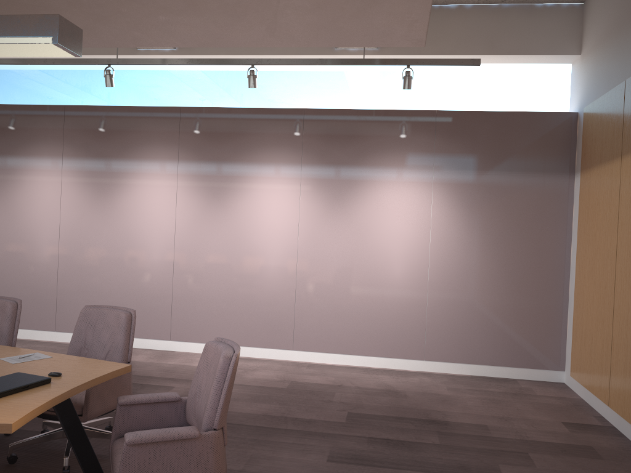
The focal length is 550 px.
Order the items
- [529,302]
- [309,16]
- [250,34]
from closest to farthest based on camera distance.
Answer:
[309,16] → [250,34] → [529,302]

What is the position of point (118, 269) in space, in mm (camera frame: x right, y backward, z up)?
(-2495, -6903, -416)

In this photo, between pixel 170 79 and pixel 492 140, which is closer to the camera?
pixel 492 140

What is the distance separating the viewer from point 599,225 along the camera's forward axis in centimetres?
530

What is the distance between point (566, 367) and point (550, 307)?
679 millimetres

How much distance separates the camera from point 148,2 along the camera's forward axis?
12.4ft

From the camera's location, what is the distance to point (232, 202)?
669cm

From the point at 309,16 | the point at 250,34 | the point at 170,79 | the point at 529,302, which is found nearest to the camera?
the point at 309,16

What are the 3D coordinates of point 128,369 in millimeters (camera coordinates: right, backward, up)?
(-1075, -3142, -764)

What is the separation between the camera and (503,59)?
6386 mm

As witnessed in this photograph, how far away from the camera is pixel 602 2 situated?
18.1ft

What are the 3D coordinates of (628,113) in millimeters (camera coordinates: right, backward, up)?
(2719, -4742, 1072)

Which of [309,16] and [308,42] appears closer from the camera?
[309,16]

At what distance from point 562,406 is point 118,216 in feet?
18.0

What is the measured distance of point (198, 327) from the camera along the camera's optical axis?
6.75 meters

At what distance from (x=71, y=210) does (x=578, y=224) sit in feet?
19.9

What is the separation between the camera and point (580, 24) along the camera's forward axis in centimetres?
611

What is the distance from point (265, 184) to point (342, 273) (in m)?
1.43

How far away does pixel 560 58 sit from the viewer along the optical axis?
627cm

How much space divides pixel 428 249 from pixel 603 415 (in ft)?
7.89

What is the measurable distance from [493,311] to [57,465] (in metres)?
4.65

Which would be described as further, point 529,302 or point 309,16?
point 529,302

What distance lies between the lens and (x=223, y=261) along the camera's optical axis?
670cm
